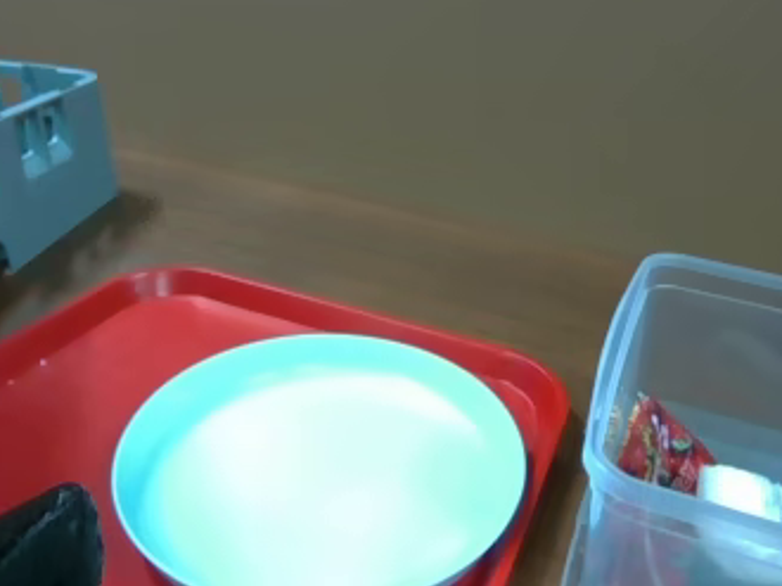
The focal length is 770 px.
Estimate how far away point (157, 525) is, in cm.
32.6
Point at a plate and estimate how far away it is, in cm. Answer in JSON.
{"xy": [321, 466], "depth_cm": 36.8}
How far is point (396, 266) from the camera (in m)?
0.571
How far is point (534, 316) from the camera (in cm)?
52.4
